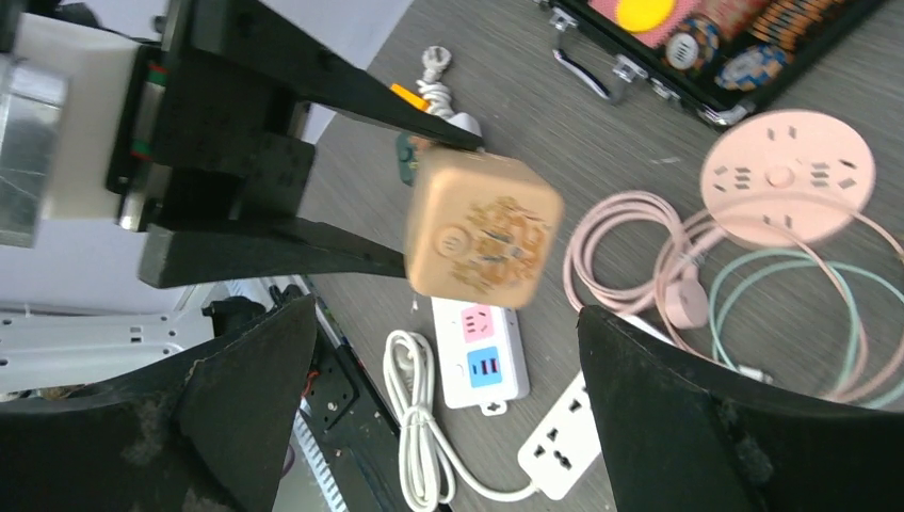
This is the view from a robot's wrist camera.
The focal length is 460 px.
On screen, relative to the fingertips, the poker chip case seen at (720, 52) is higher.
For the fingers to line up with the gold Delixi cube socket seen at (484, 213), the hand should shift 0.015 m right.
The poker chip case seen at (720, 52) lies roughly 0.357 m from the fingertips.
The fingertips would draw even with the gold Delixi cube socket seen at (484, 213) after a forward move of 0.048 m.
